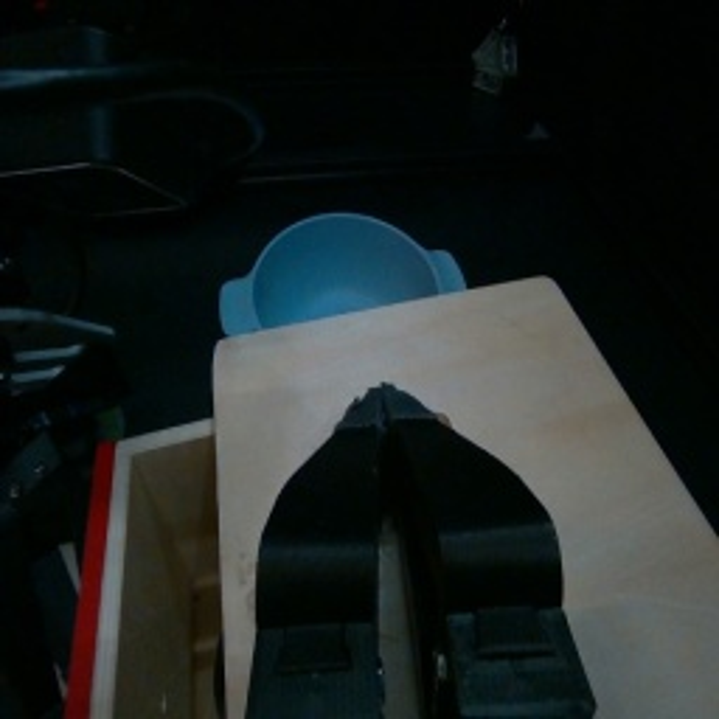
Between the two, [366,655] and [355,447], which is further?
[355,447]

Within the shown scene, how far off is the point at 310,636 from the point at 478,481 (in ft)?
0.129

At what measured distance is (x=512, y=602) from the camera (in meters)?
0.071

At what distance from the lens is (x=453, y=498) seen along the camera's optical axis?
84mm

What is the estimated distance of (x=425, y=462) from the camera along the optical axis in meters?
0.096

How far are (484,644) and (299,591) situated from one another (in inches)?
1.20

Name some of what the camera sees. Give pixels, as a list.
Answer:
- wooden box (450, 352)

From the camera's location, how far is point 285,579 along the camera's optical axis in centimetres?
7.1

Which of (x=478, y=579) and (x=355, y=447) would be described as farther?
(x=355, y=447)

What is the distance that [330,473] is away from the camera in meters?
0.093

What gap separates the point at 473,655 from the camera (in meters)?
0.069

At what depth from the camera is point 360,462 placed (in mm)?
97

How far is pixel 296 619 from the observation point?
71mm

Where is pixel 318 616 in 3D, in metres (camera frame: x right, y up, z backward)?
(-0.007, -0.031, -0.071)

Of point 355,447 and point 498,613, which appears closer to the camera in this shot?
point 498,613

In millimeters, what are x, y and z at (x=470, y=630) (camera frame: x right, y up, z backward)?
(18, -33, -71)

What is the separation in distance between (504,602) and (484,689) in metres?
0.011

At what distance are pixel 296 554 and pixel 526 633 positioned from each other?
0.127ft
